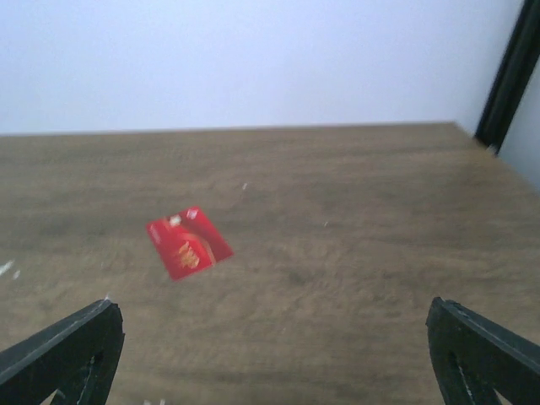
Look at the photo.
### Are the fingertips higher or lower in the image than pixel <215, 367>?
higher

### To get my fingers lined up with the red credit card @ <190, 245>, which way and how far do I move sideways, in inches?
left: 2.8 inches

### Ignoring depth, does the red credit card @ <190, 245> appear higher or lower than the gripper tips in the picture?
higher

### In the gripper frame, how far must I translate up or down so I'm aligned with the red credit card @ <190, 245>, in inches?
down: 3.3 inches

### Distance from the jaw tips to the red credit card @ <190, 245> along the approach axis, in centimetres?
approx. 17.1 centimetres

